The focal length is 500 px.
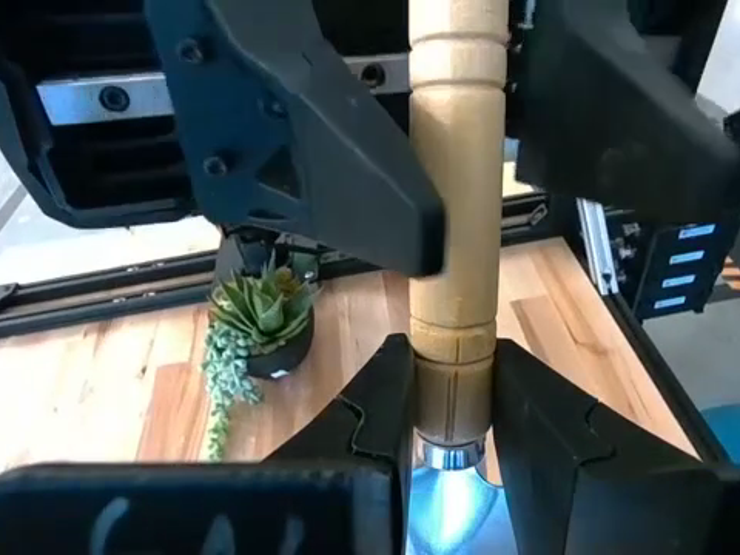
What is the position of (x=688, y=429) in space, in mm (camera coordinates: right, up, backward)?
(271, -129, -403)

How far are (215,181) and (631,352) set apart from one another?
467 mm

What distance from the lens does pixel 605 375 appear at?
45.5 centimetres

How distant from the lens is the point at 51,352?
0.597 m

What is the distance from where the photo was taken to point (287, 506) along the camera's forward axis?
3.5cm

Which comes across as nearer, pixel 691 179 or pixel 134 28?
pixel 691 179

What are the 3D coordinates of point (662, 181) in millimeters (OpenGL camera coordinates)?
(49, 16, -80)

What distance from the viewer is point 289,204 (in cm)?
10.0

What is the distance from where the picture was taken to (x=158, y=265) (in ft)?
2.162

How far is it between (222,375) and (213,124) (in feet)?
1.319

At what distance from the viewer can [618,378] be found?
450mm

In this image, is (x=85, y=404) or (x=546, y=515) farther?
(x=85, y=404)

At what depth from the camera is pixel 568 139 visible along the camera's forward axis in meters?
0.106

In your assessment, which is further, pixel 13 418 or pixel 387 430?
pixel 13 418

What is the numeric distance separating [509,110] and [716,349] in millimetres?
1729

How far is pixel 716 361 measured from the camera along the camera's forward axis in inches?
57.09

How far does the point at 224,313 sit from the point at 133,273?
0.258m
